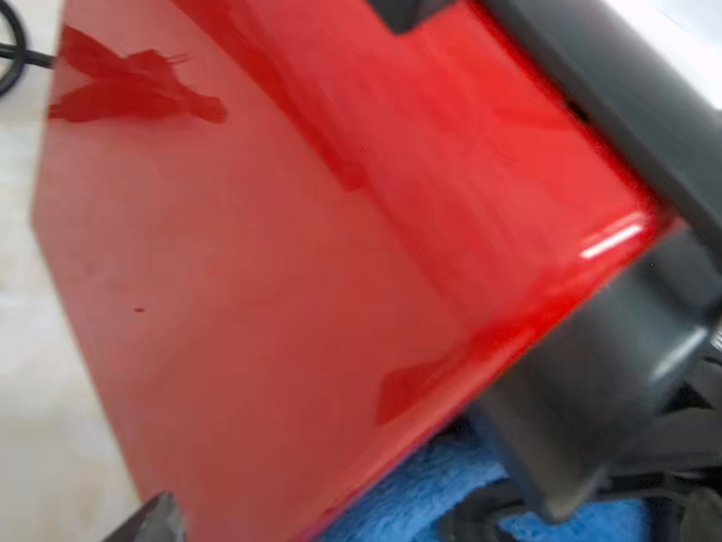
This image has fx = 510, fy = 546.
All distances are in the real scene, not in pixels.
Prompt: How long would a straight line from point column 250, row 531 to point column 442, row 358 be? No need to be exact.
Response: 91mm

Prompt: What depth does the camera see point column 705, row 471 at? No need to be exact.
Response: 112mm

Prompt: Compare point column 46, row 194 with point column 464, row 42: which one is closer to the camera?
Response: Point column 464, row 42

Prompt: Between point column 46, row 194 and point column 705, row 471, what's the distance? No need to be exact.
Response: 246mm

